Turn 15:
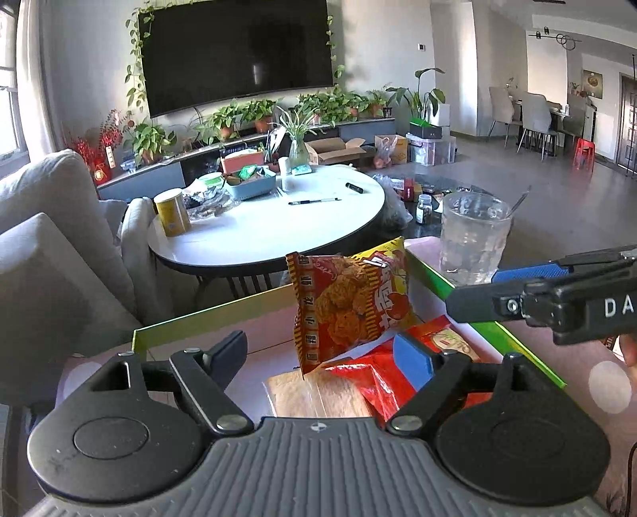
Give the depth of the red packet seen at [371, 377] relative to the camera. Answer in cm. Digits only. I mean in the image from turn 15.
18.6

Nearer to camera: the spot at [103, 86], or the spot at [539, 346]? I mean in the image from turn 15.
spot at [539, 346]

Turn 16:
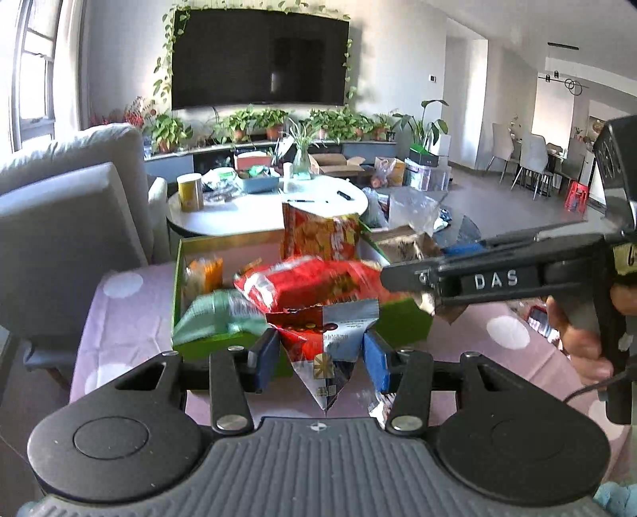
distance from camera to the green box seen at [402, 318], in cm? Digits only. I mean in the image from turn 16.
30.0

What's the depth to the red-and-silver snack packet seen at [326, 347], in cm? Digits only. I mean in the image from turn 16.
12.9

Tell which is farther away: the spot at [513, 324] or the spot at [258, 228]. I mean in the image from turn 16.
spot at [258, 228]

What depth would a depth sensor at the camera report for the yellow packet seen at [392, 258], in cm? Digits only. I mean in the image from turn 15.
25.7

